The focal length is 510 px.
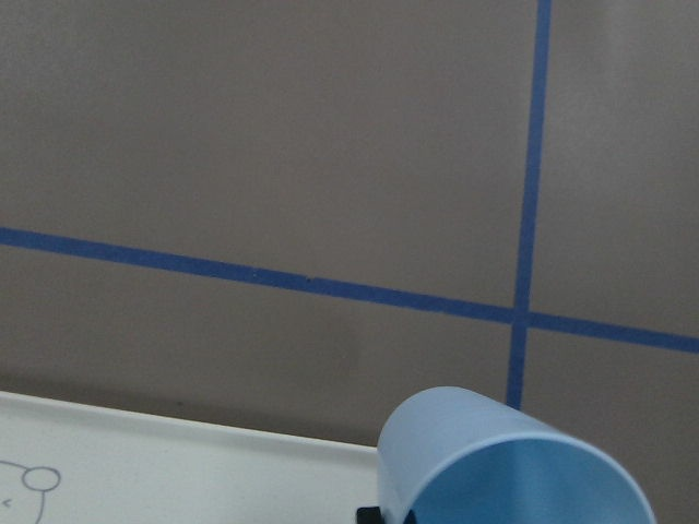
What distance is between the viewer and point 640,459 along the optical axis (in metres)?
0.306

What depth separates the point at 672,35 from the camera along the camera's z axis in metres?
0.370

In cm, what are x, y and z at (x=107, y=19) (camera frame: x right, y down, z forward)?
(-15.5, -15.8, 32.4)

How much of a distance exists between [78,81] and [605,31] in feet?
1.181

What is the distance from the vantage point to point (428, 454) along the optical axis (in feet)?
0.594

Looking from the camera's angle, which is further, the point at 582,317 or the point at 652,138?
the point at 652,138

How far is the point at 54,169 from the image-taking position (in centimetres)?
30.1

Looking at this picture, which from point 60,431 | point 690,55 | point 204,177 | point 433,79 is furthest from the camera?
point 690,55

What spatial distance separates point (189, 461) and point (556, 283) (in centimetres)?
24.2

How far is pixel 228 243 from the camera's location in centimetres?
30.4

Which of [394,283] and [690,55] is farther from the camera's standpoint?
[690,55]

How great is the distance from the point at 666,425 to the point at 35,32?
46.3 centimetres

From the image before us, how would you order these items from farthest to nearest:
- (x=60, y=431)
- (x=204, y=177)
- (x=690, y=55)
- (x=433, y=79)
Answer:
(x=690, y=55) > (x=433, y=79) > (x=204, y=177) > (x=60, y=431)

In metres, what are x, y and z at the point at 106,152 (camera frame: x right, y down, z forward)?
(-0.147, -0.068, 0.307)

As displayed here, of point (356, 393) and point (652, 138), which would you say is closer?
point (356, 393)

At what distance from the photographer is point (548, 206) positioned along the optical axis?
332 millimetres

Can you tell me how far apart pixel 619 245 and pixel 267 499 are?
0.269 metres

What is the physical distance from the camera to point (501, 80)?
1.138 feet

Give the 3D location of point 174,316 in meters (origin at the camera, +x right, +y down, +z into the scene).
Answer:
(-0.101, 0.029, 0.292)

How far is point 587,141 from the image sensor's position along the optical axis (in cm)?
34.5

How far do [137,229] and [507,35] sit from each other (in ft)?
0.915

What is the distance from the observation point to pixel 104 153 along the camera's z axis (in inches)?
12.06

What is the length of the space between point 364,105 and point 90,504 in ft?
0.922
